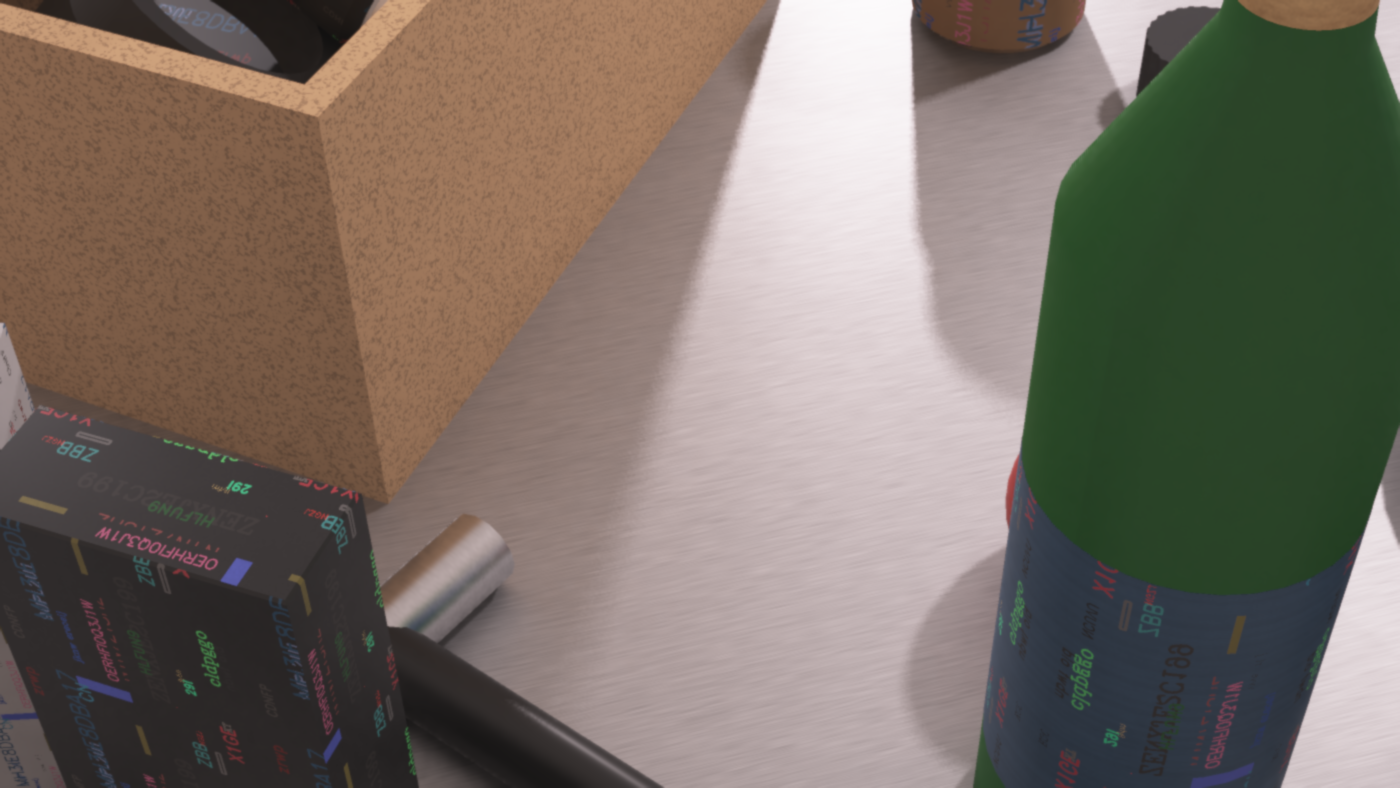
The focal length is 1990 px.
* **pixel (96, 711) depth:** 52 cm
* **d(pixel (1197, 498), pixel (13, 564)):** 28 cm
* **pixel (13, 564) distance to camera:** 48 cm
